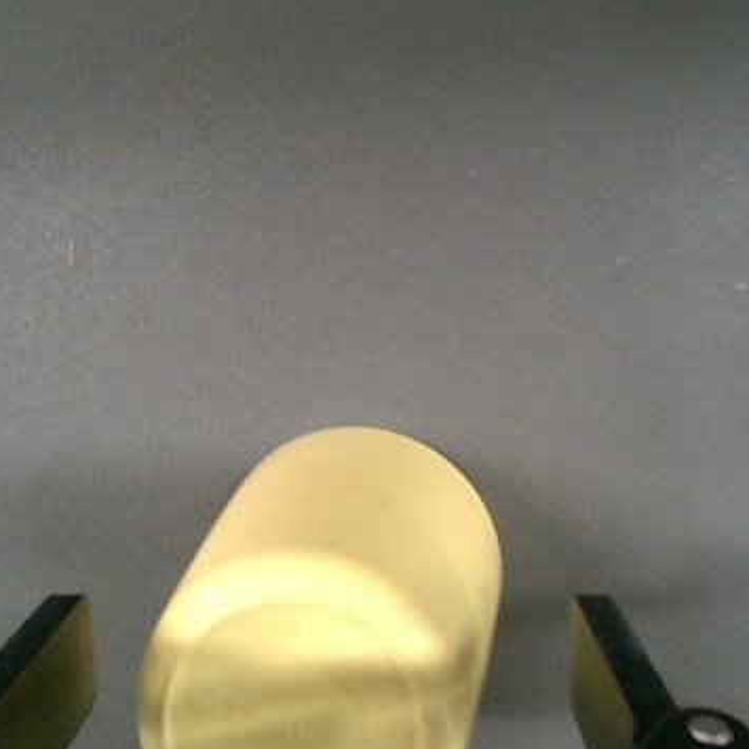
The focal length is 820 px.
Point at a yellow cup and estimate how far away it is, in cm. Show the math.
Position in the image: (313, 669)
Endpoints: (166, 609), (483, 673)
Apparent span = √((483 - 166)² + (673 - 609)²) = 323 px
Real span ≈ 5.6 cm
Depth = focal length × real span / apparent span = 820 × 5.6 / 323 = 14.2 cm
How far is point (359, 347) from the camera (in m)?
0.215
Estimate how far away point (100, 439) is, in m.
0.220
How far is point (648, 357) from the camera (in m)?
0.210
